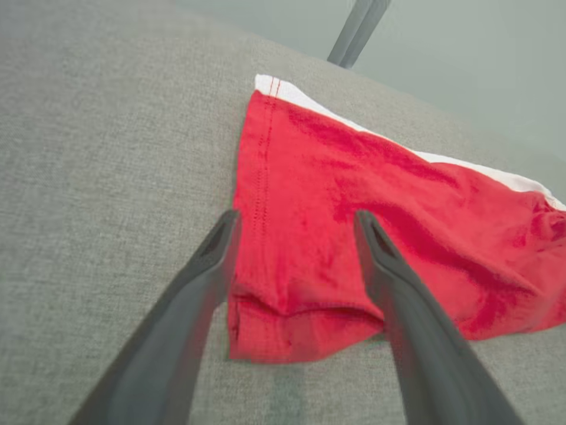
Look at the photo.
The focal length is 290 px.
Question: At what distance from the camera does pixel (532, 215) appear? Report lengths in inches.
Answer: 8.8 inches

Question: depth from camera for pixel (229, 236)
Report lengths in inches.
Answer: 3.6 inches

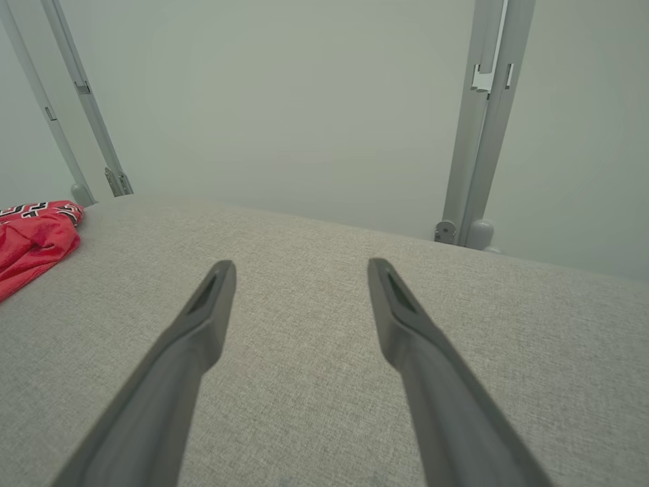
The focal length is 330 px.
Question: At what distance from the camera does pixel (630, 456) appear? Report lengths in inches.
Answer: 7.4 inches

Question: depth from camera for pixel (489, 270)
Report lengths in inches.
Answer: 13.2 inches

